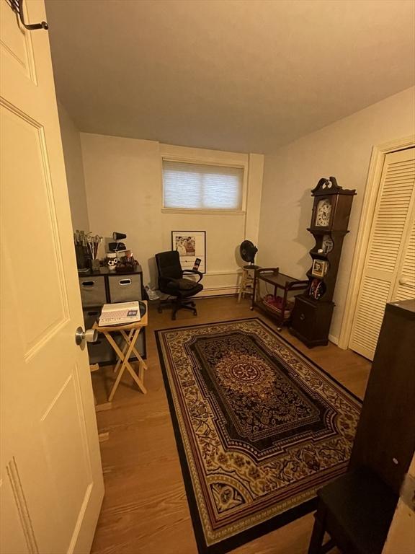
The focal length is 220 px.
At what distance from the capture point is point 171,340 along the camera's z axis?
278cm

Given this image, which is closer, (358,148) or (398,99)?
(398,99)

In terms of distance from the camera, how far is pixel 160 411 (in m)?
1.79

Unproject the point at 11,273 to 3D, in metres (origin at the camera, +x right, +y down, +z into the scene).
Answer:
(-0.48, -0.01, 0.55)

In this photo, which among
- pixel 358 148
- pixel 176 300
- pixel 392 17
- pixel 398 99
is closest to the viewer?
pixel 392 17

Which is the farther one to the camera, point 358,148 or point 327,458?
point 358,148

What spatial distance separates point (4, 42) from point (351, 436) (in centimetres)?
252

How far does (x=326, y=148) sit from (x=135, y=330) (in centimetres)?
305

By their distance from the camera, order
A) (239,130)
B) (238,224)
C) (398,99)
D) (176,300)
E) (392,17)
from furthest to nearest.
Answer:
(238,224) → (176,300) → (239,130) → (398,99) → (392,17)

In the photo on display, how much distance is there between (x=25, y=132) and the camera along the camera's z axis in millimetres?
619

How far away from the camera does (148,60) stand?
1.71m

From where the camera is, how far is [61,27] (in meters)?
1.42

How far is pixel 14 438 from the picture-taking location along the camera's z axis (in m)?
0.53

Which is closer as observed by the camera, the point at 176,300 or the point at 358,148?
the point at 358,148

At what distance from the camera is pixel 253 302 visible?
3.78 m

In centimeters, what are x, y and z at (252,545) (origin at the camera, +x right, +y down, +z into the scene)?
(21, 127, 106)

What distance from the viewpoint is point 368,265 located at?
2439mm

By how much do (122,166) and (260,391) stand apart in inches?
138

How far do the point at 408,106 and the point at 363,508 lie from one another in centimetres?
288

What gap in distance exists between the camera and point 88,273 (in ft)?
7.14

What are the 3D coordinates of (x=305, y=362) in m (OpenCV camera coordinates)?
(1.07, 0.93, 2.43)

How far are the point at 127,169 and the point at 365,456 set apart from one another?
3967 millimetres

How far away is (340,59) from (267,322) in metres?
2.85
